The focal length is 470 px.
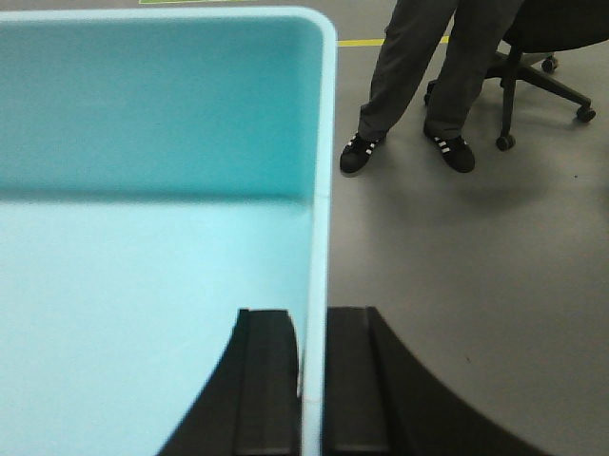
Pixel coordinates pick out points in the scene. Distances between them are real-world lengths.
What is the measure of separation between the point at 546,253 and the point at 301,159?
54.08 inches

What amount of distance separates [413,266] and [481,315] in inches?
8.96

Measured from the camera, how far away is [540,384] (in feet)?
3.90

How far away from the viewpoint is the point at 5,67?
0.18m

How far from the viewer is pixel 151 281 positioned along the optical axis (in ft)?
0.78

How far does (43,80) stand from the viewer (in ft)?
0.67

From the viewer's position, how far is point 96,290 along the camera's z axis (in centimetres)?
24.0

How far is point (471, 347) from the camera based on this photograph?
124.7cm

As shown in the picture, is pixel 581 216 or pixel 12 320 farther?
pixel 581 216

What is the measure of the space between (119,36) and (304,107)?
8.1 centimetres

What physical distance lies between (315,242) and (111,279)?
156 millimetres

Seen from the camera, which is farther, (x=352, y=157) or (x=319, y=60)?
(x=352, y=157)

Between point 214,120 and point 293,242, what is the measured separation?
0.08 meters

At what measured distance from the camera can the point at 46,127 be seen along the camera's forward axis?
0.23 m

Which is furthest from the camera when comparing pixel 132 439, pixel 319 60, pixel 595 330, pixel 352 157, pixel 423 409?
pixel 352 157

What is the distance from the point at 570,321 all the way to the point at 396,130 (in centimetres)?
84.7

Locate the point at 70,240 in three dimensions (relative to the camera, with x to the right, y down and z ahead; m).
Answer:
(-0.126, 0.015, 0.255)

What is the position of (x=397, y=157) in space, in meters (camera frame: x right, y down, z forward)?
(0.334, -0.199, 1.659)

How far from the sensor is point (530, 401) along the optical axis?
1164mm

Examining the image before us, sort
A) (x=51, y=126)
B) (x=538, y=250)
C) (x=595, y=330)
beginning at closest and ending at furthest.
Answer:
(x=51, y=126) → (x=595, y=330) → (x=538, y=250)

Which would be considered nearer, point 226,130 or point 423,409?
point 423,409

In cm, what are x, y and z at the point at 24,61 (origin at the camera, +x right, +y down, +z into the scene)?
(-11.4, -6.3, 19.3)

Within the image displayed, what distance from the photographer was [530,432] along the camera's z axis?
3.639 feet
